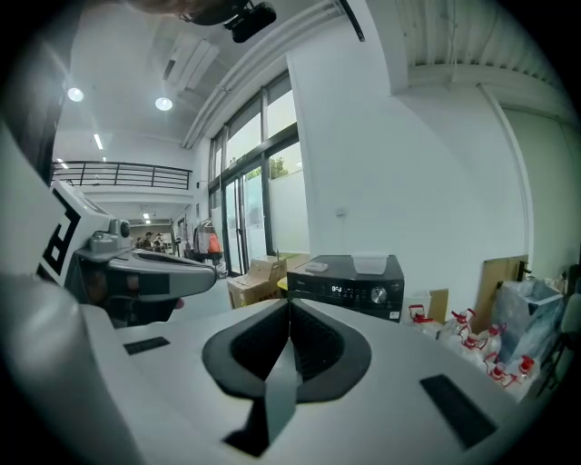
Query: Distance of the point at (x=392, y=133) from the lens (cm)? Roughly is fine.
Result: 92cm
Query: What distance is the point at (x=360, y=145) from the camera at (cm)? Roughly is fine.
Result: 112cm
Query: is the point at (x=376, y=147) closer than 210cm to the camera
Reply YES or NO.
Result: YES
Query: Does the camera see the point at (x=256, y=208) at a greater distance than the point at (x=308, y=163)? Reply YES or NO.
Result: YES
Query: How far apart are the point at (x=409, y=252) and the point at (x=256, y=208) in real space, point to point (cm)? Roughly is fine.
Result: 241cm
